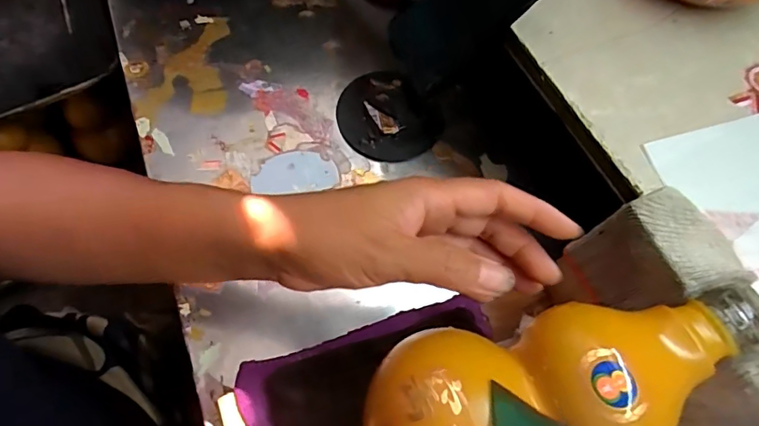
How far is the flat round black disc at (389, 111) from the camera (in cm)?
43.6
